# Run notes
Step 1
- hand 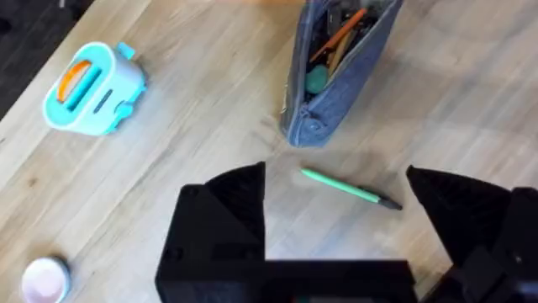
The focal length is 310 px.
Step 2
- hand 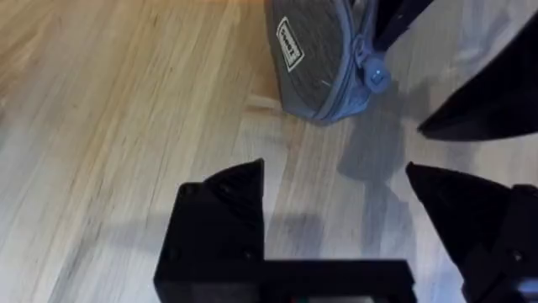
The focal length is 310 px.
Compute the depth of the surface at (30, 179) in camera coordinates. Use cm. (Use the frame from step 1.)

53.5cm.

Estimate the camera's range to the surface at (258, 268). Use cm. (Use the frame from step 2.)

Looks like 11.1cm.

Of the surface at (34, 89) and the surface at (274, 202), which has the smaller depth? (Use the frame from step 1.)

The surface at (274, 202) is closest.

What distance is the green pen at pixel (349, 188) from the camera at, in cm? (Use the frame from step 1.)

Looks like 43.6cm.

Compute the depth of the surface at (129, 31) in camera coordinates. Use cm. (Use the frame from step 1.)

Looks like 52.0cm.

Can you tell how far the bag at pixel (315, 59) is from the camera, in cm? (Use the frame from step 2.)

Maybe 22.4cm.

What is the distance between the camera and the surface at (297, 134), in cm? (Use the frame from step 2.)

Close to 26.8cm.

